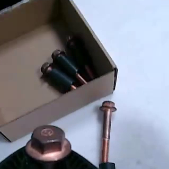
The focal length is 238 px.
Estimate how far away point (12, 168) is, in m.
0.111
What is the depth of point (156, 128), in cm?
28.8
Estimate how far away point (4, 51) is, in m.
0.367
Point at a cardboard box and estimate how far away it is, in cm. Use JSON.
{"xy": [54, 113], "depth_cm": 29.1}
